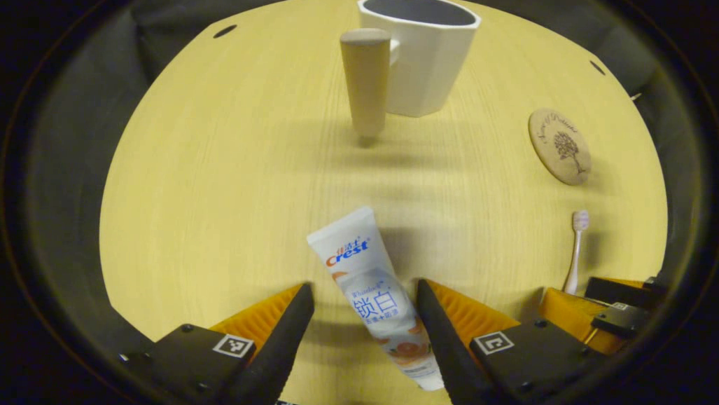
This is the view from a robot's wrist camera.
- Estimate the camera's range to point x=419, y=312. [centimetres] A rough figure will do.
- around 13 cm
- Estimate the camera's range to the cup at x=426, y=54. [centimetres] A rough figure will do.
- around 10 cm
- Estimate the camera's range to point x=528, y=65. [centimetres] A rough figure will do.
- around 20 cm
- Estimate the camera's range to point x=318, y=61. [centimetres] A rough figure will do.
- around 20 cm
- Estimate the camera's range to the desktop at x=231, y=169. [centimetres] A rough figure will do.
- around 17 cm
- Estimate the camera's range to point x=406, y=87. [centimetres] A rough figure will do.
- around 14 cm
